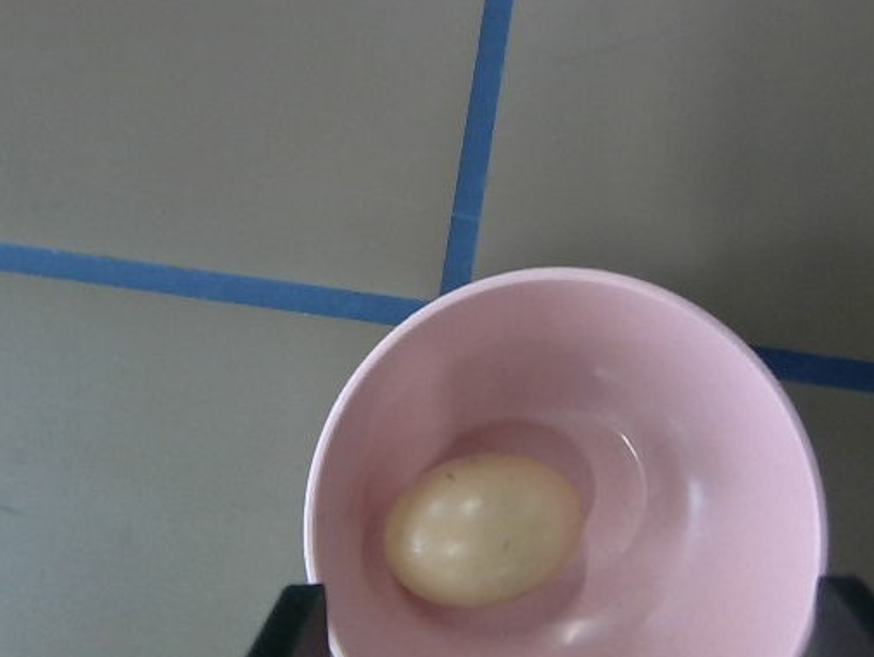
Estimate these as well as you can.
Prompt: Check whether the egg measures more than 72 mm from side to side. (Y/N)
Response: N

Prompt: how long is the thing, the egg
Response: 60 mm

